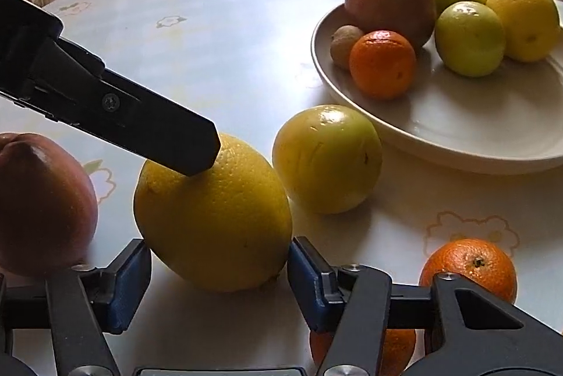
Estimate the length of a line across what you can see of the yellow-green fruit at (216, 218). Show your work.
Real size ~ 4.6 cm
Edges: (147, 243), (284, 194)
Apparent size = sqrt((284 - 147)**2 + (243 - 194)**2) = 145 px
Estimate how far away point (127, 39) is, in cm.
35.7
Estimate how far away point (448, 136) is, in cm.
20.7
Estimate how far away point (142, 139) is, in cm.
11.9
